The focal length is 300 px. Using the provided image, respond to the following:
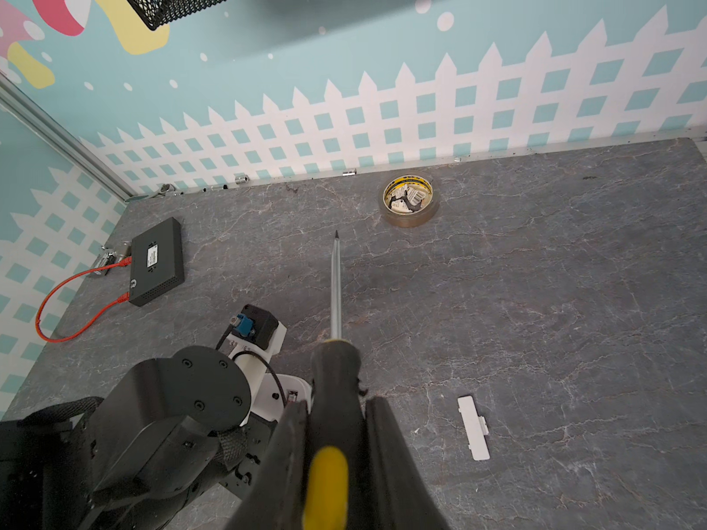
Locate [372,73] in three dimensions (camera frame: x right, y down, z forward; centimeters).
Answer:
(2.9, -28.9, 47.2)

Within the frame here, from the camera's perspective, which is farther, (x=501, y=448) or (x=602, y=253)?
(x=602, y=253)

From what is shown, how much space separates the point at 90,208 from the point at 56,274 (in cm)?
16.5

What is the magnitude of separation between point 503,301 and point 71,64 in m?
0.819

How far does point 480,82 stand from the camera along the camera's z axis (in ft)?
1.545

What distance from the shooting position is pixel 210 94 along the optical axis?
1.721ft

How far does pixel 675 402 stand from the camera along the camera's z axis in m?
0.322

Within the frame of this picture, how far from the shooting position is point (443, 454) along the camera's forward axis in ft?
1.117

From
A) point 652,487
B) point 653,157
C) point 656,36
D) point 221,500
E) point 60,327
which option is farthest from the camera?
point 60,327

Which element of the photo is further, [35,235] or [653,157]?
[35,235]

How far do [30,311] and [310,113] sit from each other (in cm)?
69.1

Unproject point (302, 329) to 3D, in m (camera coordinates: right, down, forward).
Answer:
(-0.079, 0.090, 0.451)

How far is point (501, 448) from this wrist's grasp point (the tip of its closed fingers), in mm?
316

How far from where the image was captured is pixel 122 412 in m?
0.151

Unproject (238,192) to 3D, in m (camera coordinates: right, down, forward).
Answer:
(-0.260, -0.152, 0.646)

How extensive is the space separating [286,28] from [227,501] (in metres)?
0.608

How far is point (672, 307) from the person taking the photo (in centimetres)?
36.2

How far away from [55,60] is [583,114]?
92.1cm

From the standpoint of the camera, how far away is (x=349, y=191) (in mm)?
568

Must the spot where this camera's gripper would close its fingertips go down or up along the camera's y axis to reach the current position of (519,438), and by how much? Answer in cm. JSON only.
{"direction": "down", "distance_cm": 12.5}

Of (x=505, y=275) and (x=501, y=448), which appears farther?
(x=505, y=275)

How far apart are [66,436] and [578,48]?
66.2cm

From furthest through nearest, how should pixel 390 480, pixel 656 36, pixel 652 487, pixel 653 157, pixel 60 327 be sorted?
pixel 60 327 → pixel 653 157 → pixel 656 36 → pixel 652 487 → pixel 390 480

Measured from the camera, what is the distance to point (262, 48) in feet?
1.495

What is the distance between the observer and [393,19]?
1.352 feet

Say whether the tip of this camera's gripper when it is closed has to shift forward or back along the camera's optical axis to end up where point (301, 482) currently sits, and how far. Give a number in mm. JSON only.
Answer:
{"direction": "back", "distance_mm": 26}

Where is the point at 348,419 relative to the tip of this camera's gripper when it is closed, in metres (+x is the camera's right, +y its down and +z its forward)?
(0.004, -0.009, -0.016)
